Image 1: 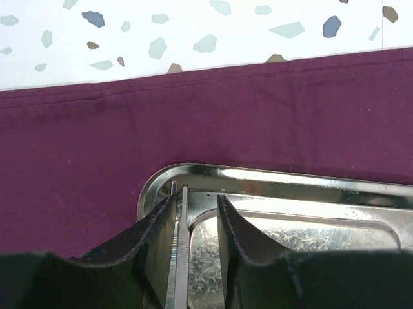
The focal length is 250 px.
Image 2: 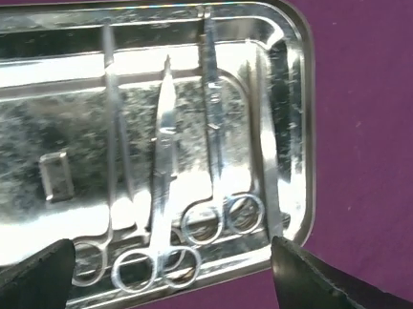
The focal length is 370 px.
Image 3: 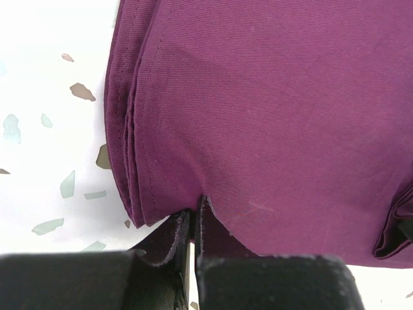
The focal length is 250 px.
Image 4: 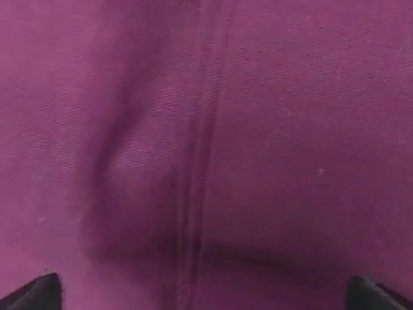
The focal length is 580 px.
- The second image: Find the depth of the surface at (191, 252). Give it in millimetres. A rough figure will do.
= 226
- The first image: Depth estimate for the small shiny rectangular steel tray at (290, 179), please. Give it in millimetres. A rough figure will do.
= 185
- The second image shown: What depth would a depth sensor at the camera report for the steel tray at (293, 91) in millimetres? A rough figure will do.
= 234
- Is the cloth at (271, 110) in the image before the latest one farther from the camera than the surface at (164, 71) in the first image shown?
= no
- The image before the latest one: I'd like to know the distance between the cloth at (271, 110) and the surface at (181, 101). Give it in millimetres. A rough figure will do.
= 55
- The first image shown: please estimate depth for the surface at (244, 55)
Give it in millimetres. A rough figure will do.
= 175
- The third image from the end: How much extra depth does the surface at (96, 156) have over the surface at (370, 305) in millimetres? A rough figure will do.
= 119
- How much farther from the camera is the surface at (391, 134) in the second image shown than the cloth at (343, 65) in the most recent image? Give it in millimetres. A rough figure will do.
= 126
